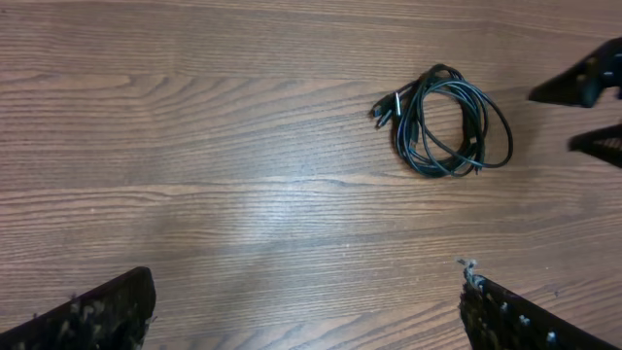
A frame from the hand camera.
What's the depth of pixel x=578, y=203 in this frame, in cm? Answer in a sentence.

The estimated depth of pixel x=578, y=203 from the camera is 45.4 centimeters.

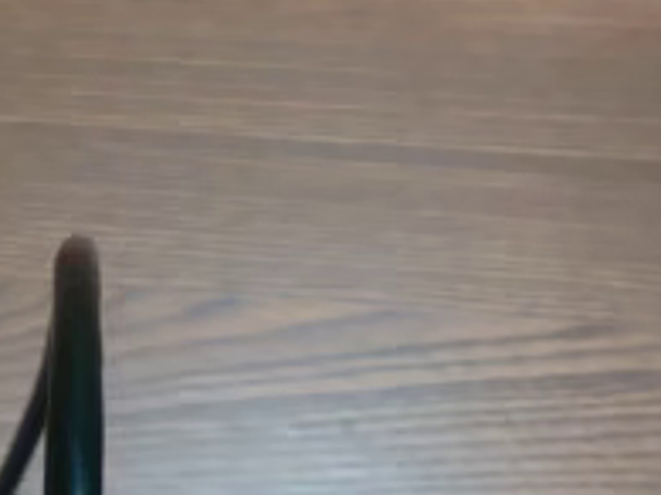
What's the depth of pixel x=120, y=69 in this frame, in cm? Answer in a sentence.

The estimated depth of pixel x=120, y=69 from the camera is 59.8 centimeters.

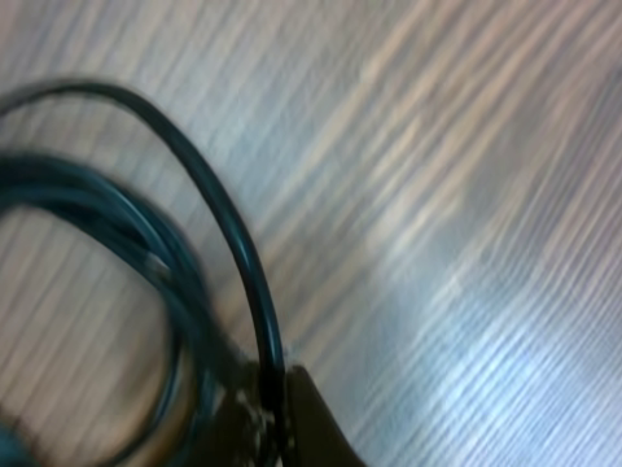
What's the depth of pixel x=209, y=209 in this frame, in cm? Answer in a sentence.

The estimated depth of pixel x=209, y=209 from the camera is 14.7 centimeters.

